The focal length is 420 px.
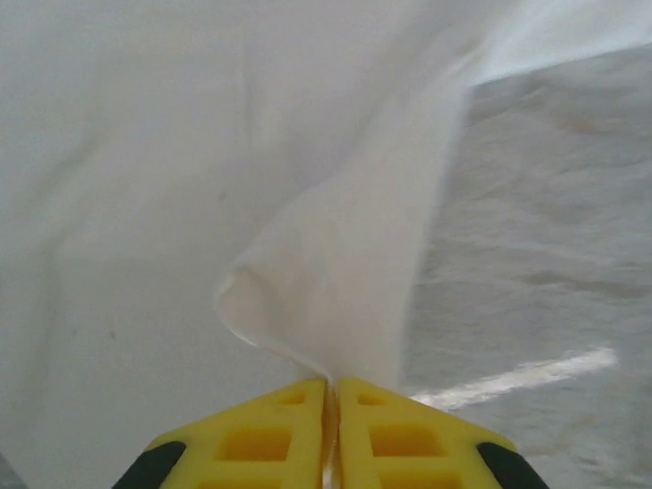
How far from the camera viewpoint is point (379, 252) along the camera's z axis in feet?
0.477

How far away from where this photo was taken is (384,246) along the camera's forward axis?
0.146 m

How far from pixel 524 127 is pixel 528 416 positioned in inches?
4.00

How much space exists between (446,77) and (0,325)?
0.586ft

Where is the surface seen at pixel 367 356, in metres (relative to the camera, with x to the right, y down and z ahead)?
(0.014, 0.038, 0.143)

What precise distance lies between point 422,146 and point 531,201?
0.043 m

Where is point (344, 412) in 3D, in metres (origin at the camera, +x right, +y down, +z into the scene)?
(0.003, 0.030, 0.073)

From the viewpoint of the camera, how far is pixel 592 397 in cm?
14.5

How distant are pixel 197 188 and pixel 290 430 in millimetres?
100

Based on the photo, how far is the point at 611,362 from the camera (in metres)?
0.146

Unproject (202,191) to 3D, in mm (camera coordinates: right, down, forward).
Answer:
(-43, -18, 146)

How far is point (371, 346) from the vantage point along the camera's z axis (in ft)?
0.472

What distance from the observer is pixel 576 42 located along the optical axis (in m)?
0.149

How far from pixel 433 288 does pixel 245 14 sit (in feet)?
0.385

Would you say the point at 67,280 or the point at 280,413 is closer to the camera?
the point at 280,413

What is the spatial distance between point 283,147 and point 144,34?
0.210 feet

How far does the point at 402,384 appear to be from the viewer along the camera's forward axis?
0.144 meters

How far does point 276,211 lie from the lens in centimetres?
14.6

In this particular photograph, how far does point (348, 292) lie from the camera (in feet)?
0.474

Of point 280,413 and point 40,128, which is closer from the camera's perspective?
point 280,413
